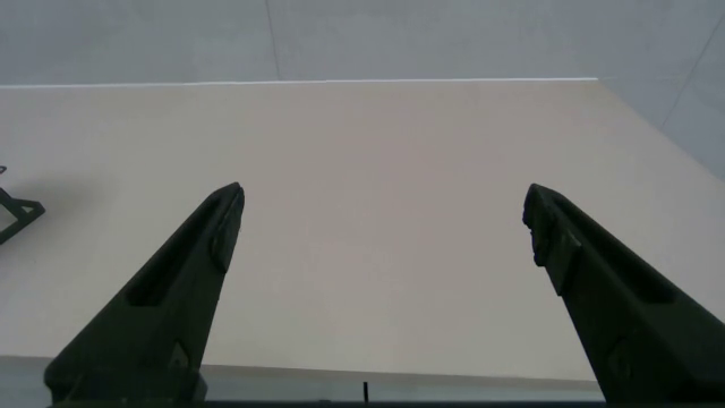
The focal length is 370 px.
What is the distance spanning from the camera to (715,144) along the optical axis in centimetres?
80.2

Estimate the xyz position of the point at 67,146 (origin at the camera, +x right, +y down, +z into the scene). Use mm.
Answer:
(-410, -79, 514)

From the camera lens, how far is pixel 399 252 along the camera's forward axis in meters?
0.36

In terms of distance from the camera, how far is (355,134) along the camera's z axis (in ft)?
1.66

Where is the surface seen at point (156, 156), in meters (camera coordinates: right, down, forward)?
(-0.267, -0.060, 0.484)

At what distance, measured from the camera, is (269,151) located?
481 millimetres

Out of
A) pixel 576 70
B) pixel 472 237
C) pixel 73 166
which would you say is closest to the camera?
pixel 472 237

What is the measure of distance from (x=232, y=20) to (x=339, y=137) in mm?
372

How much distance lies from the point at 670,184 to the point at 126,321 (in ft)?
1.78

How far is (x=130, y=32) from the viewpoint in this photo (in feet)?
2.32

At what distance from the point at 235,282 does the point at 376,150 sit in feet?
0.79

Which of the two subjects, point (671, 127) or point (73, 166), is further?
point (671, 127)

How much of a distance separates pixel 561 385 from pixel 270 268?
10.25 inches

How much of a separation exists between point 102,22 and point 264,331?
0.72 m

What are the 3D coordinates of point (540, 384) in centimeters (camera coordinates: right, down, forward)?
(13.6, 13.8, 27.8)

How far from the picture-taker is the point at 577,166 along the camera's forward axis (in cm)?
45.1

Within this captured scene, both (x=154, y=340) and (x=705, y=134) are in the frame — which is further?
(x=705, y=134)

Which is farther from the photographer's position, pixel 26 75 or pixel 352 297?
pixel 26 75

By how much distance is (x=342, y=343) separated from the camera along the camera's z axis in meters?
0.30

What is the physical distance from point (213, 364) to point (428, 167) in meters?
0.31

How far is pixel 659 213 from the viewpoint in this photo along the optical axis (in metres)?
0.39

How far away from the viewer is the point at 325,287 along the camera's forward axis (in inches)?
13.22

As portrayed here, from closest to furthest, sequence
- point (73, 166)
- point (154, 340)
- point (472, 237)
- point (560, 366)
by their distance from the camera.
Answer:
point (154, 340) < point (560, 366) < point (472, 237) < point (73, 166)
